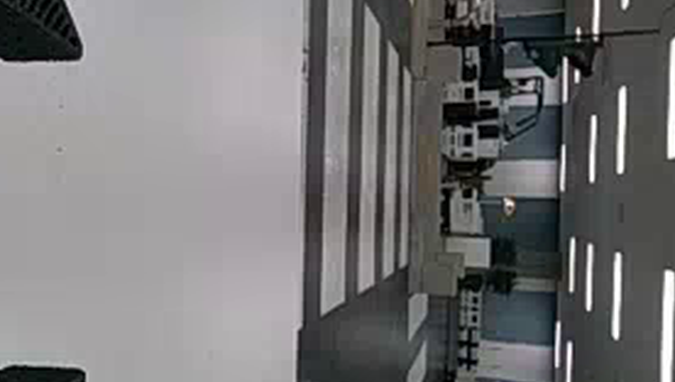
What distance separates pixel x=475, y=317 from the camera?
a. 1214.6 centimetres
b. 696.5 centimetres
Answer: a.
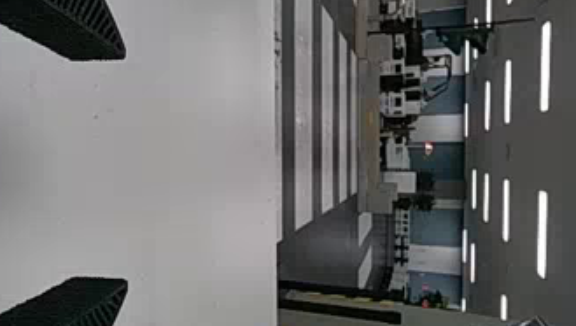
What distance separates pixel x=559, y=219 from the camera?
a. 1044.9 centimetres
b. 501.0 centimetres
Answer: b.
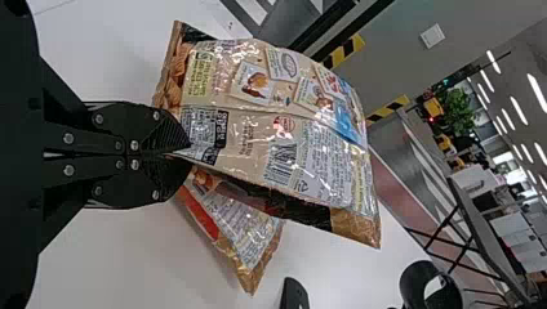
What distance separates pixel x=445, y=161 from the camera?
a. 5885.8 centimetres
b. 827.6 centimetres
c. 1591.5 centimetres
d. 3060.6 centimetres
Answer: b.
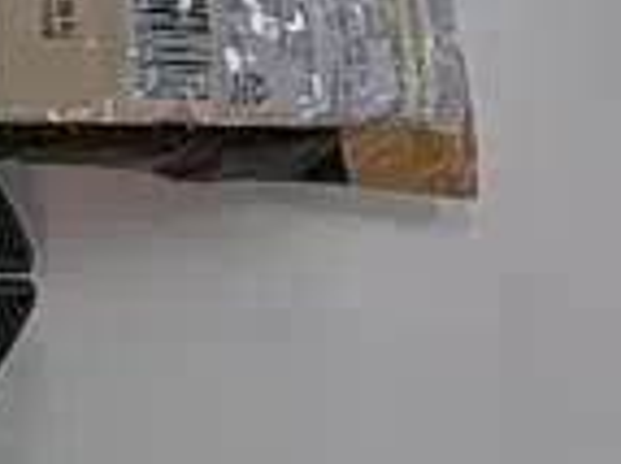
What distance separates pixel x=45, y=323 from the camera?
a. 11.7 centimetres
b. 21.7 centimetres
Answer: b.
